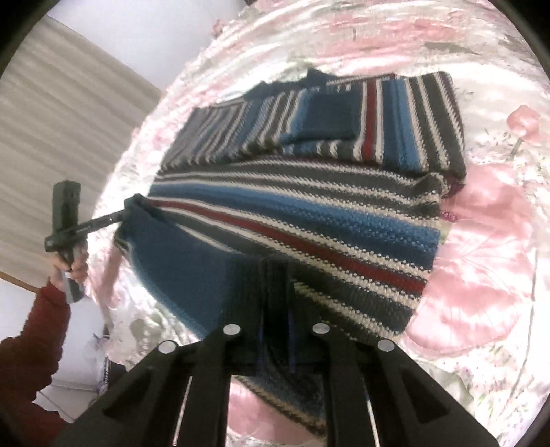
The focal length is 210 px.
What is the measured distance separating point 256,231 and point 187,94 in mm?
691

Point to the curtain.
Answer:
(69,113)

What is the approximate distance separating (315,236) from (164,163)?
1.326 feet

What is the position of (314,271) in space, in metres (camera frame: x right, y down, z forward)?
(0.034, 0.032, 0.179)

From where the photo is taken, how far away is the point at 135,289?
329 millimetres

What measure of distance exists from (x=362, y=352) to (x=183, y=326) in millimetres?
242

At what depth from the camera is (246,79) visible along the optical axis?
41.0 centimetres

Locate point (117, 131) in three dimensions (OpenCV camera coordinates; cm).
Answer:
(-101.5, -66.8, 96.7)

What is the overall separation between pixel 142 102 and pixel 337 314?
1591 millimetres

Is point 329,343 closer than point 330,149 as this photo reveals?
Yes

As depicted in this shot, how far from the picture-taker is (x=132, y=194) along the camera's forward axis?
19.19 inches

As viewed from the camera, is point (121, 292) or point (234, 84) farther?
point (234, 84)

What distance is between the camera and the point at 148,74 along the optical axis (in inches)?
36.66

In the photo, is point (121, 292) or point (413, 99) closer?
point (413, 99)

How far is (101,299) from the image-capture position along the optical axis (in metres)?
0.413

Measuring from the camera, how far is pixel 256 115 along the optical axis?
32.1cm

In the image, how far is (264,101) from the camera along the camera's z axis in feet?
1.065

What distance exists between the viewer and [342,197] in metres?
0.195
